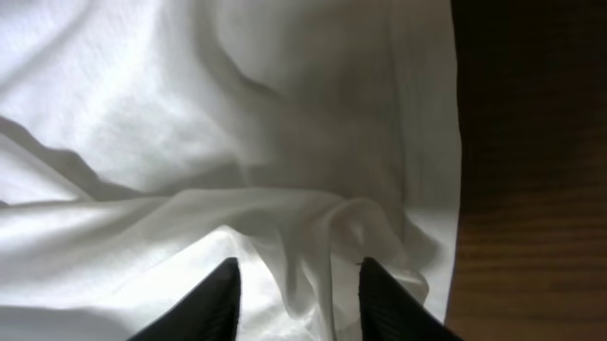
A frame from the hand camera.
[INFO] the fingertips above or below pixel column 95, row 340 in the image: Above.
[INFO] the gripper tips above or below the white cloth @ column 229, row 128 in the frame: Below.
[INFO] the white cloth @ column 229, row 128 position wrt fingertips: Left 26 millimetres / up 39 millimetres / forward 34 millimetres.
